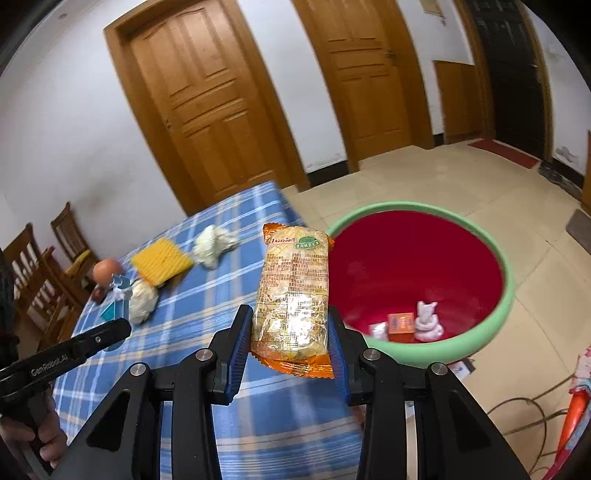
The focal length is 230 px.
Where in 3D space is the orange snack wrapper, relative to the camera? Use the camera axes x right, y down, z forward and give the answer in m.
(0.001, 0.022, 0.116)
